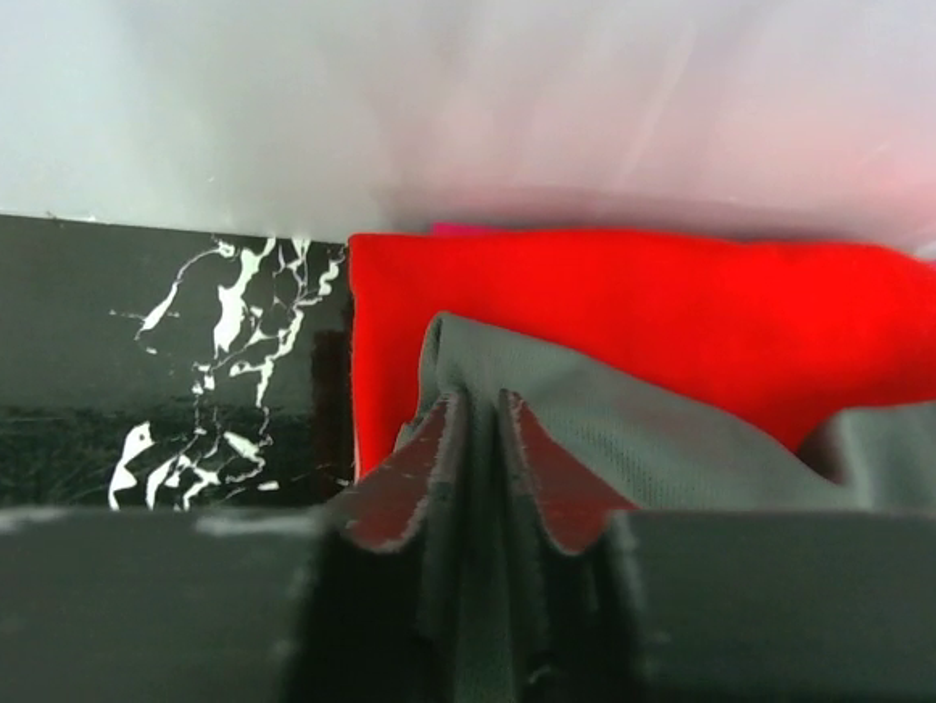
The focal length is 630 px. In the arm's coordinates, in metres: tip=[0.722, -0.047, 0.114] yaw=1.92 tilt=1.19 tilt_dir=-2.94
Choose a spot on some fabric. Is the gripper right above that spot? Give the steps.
Fabric: at (783, 336)
Going straight down, the gripper lands at: (480, 405)
Gap right in the image: about 0.098 m
Gap up in the image: about 0.026 m
Image right, in the arm's axes = (cos(yaw), sin(yaw)) = (cos(1.92), sin(1.92)) = (-0.342, 0.940)
Image up, in the arm's axes = (-sin(yaw), cos(yaw)) = (-0.940, -0.342)
Move = gap right * image right + gap up * image up = 0.098 * (-0.342, 0.940) + 0.026 * (-0.940, -0.342) = (-0.058, 0.083) m
Target = tip + move = (0.722, -0.047) + (-0.058, 0.083) = (0.664, 0.036) m
Distance to move = sqrt((-0.058)^2 + 0.083^2) = 0.101 m
Lined up (within 0.02 m)? 0.101 >= 0.02, so no
